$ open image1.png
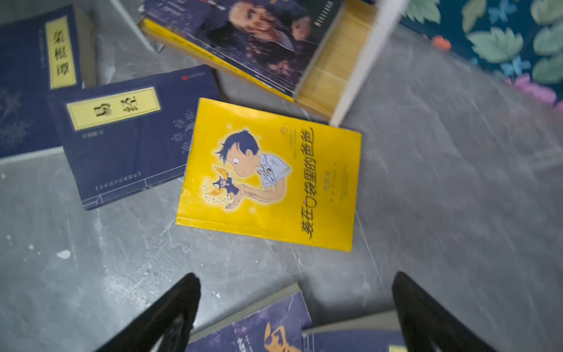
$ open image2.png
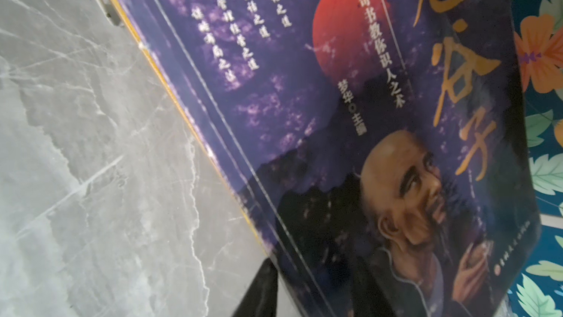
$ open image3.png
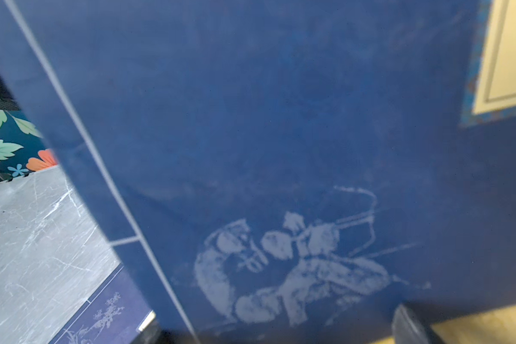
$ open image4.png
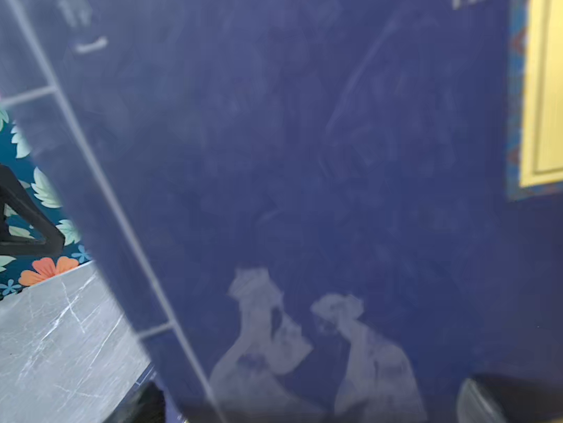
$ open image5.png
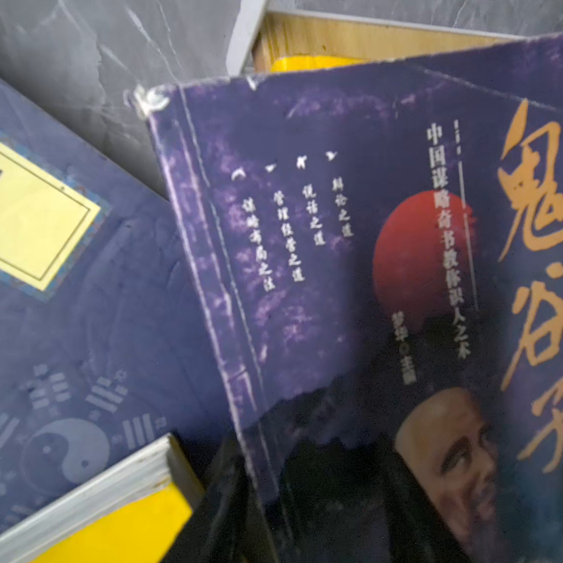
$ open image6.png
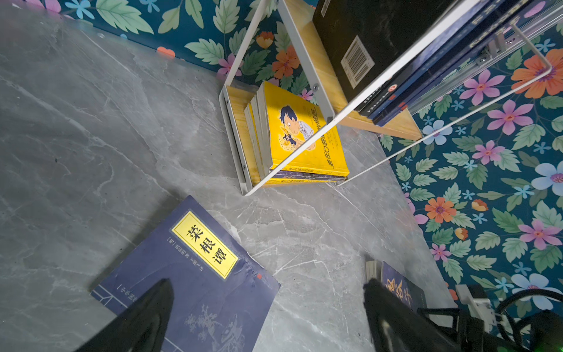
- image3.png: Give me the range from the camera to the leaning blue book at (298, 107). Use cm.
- 6.1 centimeters or so.
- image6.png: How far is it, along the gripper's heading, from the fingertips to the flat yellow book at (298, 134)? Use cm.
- 30.0 centimeters along the approach axis.
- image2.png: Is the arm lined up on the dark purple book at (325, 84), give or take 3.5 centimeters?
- Nope.
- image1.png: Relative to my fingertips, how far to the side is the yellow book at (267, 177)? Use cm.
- For the yellow book at (267, 177): 3.0 centimeters to the left.
